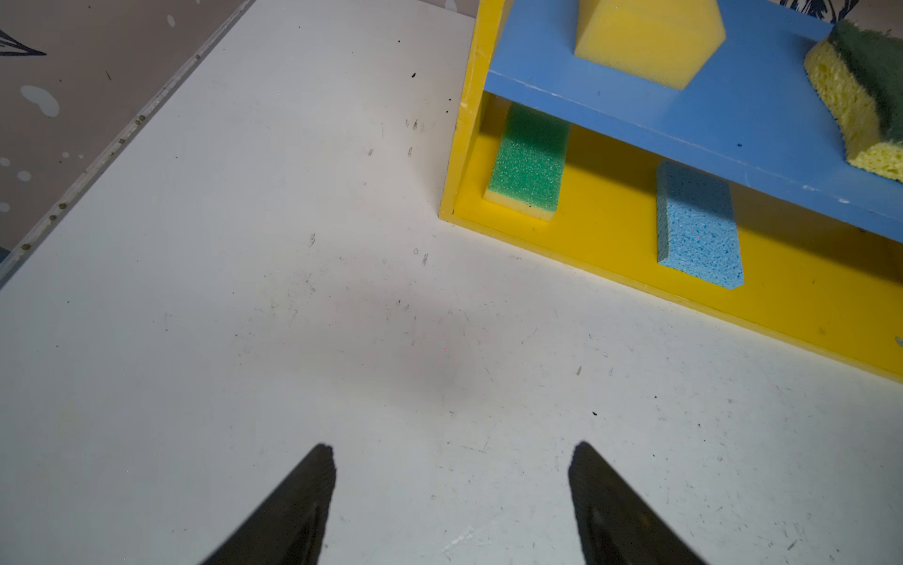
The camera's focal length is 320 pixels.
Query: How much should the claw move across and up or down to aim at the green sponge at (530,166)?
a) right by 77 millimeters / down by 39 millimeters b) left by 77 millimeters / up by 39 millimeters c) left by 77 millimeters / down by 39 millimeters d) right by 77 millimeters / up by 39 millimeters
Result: d
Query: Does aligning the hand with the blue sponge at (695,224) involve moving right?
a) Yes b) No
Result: a
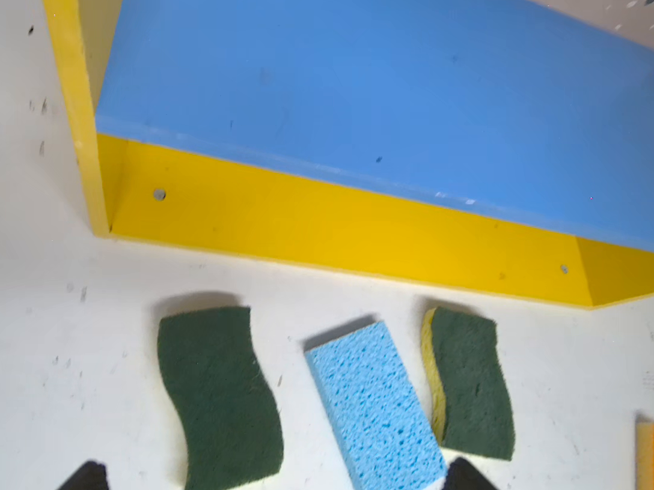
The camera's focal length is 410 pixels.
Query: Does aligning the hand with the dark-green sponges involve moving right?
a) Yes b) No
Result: b
